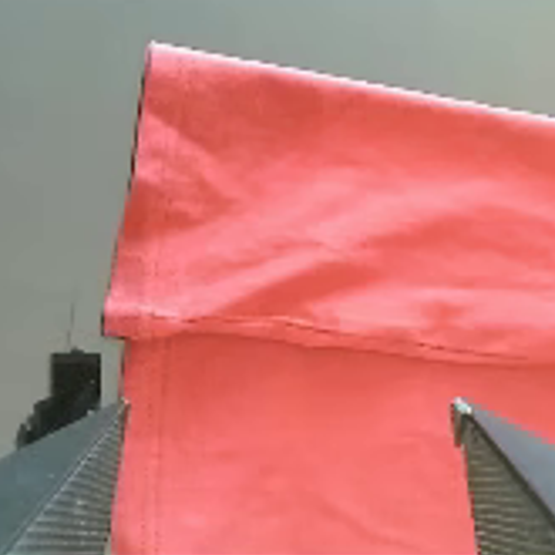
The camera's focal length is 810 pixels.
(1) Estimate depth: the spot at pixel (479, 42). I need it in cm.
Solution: Around 44 centimeters
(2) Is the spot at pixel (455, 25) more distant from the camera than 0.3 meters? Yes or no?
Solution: Yes
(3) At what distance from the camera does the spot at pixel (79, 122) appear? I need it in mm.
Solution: Around 392 millimeters
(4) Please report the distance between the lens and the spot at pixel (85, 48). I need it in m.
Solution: Around 0.40 meters
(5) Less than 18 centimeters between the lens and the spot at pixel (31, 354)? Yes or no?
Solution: No
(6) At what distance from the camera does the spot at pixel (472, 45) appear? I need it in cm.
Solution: Around 44 centimeters
